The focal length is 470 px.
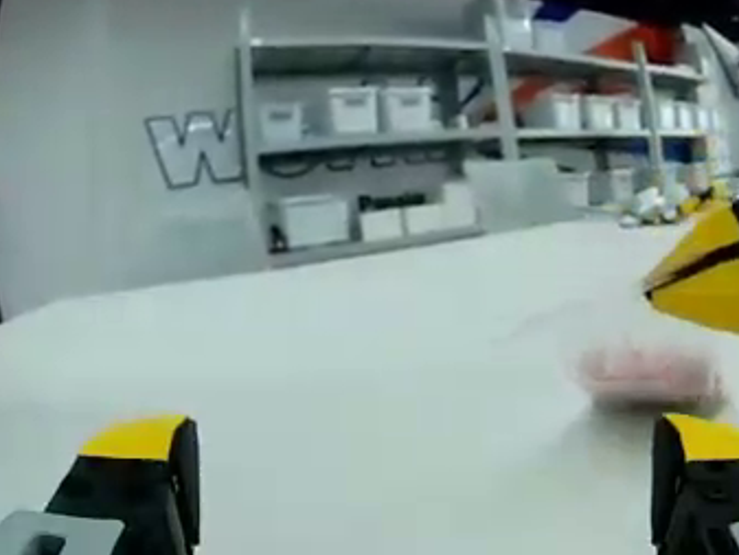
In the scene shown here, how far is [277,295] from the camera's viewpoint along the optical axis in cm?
78.8

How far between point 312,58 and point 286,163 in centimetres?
60.6

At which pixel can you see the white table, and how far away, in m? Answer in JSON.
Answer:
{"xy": [371, 439], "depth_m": 0.246}

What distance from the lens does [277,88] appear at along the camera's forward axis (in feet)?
8.159

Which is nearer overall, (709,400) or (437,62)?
(709,400)

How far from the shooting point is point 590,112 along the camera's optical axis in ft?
8.726

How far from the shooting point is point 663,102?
2.897 m

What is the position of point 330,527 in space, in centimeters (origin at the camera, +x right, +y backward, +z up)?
(-1.9, -17.1, -10.3)

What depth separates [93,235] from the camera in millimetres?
2387

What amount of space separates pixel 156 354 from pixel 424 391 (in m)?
0.310

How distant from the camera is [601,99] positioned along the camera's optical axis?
8.772 feet

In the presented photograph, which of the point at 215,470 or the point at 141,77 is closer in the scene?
the point at 215,470

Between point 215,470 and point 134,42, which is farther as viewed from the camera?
point 134,42

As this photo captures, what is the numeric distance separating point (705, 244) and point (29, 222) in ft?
10.044

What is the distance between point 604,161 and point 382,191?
167.7 cm

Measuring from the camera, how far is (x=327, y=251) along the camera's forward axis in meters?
2.373

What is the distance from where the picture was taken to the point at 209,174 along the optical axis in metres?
2.545

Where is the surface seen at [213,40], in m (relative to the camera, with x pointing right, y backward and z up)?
(-1.008, -2.486, 1.417)
